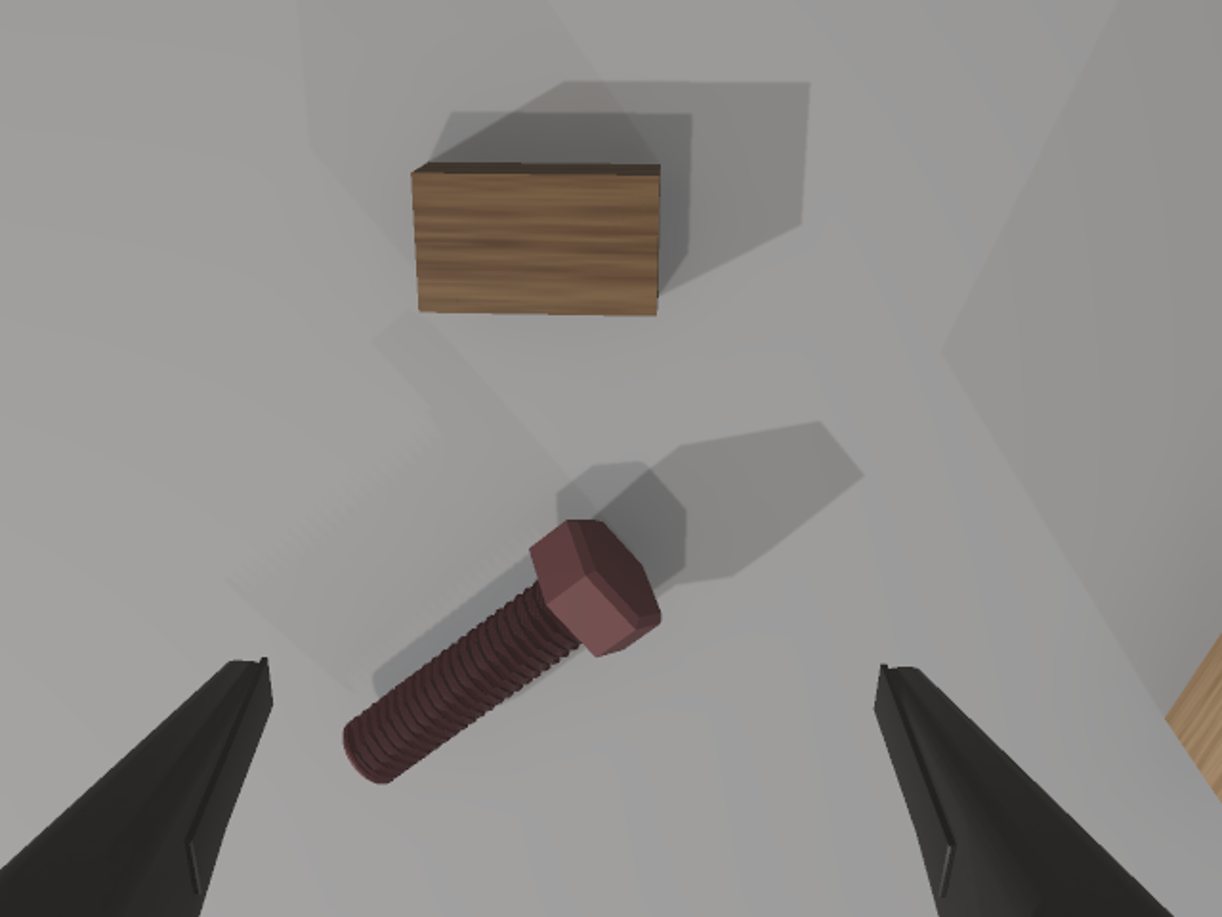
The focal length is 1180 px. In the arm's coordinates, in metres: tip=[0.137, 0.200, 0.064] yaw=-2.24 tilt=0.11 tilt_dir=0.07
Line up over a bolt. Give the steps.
Bolt: at (510, 648)
Going straight down, the gripper lands at: (627, 350)
Error right in the image: about -0.026 m
Error up in the image: about -0.069 m
Image right, in the arm's axes = (cos(yaw), sin(yaw)) = (cos(-2.24), sin(-2.24)) = (-0.620, -0.784)
Image up, in the arm's axes = (-sin(yaw), cos(yaw)) = (0.784, -0.620)
Move = error right * image right + error up * image up = -0.026 * (-0.620, -0.784) + (-0.069) * (0.784, -0.620) = (-0.038, 0.063) m
New position = tip + move = (0.137, 0.200) + (-0.038, 0.063) = (0.099, 0.263) m
Distance to move = sqrt((-0.038)^2 + 0.063^2) = 0.074 m
Lined up before the move (within 0.02 m)? 0.074 >= 0.02, so no
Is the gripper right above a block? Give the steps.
Block: at (537, 237)
Going straight down, the gripper lands at: (627, 350)
Error right in the image: about -0.020 m
Error up in the image: about 0.030 m
Image right, in the arm's axes = (cos(yaw), sin(yaw)) = (cos(-2.24), sin(-2.24)) = (-0.620, -0.784)
Image up, in the arm's axes = (-sin(yaw), cos(yaw)) = (0.784, -0.620)
Move = error right * image right + error up * image up = -0.020 * (-0.620, -0.784) + 0.030 * (0.784, -0.620) = (0.036, -0.003) m
New position = tip + move = (0.137, 0.200) + (0.036, -0.003) = (0.173, 0.197) m
Distance to move = sqrt(0.036^2 + (-0.003)^2) = 0.036 m
Lined up (within 0.02 m)? 0.036 >= 0.02, so no
